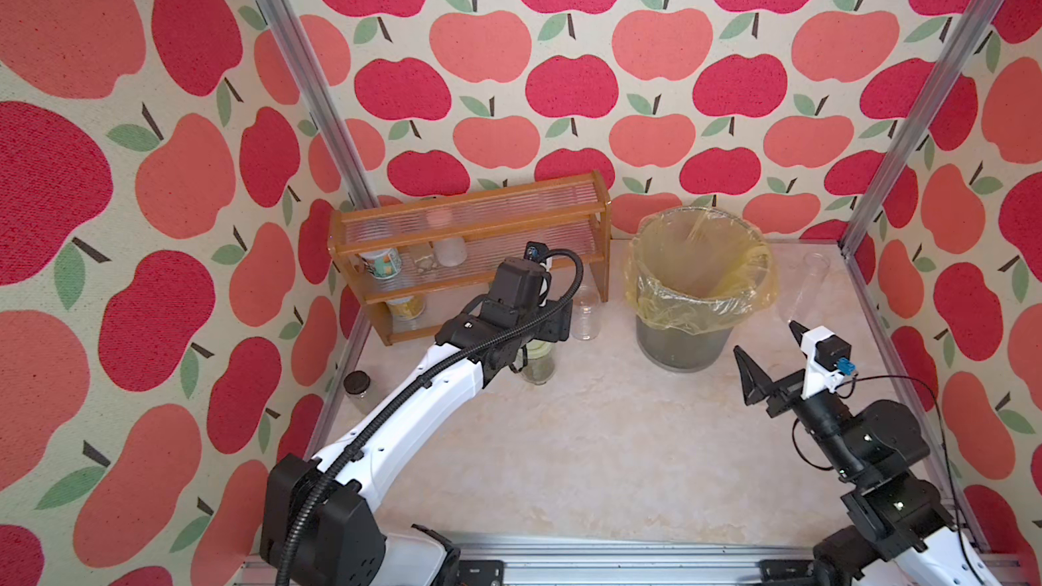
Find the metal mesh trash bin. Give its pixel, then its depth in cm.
(666, 347), 97.3 cm
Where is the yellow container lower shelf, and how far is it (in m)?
(409, 307), 1.034 m
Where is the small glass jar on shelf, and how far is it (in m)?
(428, 268), 0.964 m
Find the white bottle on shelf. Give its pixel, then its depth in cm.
(450, 251), 97.1 cm
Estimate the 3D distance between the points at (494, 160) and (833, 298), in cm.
83.9
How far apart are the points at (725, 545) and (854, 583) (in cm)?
22.1
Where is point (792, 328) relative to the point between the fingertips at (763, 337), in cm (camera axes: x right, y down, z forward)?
4.5, -1.2, 0.8
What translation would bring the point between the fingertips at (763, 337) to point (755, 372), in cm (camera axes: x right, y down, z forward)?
-3.2, 3.9, -6.5
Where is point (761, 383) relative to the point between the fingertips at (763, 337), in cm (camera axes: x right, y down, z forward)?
-3.0, 5.1, -8.1
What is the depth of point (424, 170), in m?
1.103
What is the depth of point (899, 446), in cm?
50.7
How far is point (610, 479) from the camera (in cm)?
86.4
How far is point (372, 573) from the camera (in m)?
0.455
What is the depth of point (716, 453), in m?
0.894
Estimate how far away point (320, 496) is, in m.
0.408
